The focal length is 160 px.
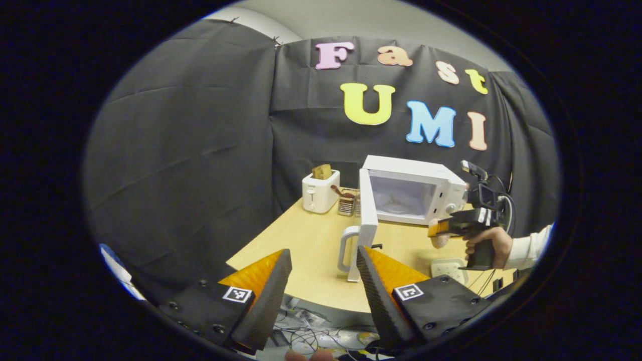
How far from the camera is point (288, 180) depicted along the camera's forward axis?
1.192m

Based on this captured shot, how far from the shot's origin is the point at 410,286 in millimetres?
63

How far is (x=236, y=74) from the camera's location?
2.021 ft

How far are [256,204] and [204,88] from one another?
2.845 feet

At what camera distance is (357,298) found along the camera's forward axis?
1.008ft

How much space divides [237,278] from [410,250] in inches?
23.02

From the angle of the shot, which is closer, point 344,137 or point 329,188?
point 329,188

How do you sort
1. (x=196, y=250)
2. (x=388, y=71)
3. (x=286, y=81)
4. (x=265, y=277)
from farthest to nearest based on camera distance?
(x=286, y=81) → (x=388, y=71) → (x=196, y=250) → (x=265, y=277)

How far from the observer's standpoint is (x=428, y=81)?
0.683 m

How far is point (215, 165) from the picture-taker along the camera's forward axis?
68.4 cm

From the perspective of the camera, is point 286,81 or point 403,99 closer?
point 403,99

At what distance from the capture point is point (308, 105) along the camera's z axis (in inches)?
37.52

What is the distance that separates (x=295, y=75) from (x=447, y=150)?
122.3 centimetres

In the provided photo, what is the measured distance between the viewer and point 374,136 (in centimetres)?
95.3

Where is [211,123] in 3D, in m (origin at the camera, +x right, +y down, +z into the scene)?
(-0.539, -0.335, 0.602)

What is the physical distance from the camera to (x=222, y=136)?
688mm

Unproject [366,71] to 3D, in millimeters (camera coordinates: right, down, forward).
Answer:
(313, -858, 799)

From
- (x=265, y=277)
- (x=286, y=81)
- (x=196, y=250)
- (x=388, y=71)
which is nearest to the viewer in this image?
(x=265, y=277)

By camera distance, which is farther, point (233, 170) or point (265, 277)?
point (233, 170)

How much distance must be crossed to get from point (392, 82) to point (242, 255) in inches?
51.59

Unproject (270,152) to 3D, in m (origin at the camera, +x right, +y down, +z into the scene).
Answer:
(-0.347, -0.235, 1.044)

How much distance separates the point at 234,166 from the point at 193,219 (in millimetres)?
404

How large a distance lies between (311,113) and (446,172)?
2.895ft
